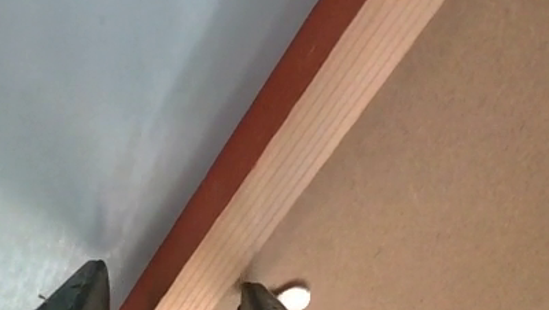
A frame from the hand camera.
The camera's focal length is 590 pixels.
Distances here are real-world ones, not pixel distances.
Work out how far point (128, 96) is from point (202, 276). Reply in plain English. The distance separating point (128, 96) and point (202, 276) is roughly 1.9 inches.
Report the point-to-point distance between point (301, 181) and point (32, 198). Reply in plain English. The distance separating point (301, 181) and point (32, 198) is roughly 2.6 inches.
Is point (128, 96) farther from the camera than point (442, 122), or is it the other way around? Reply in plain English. Of point (128, 96) and point (442, 122), the more distant from the viewpoint is point (442, 122).
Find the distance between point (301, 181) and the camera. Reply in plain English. The camera is separated from point (301, 181) by 5.5 inches.
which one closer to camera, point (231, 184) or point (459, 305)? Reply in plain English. Comparing point (231, 184) with point (459, 305), the nearer to the camera is point (231, 184).
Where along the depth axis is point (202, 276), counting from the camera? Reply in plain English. The camera is separated from point (202, 276) by 5.7 inches.
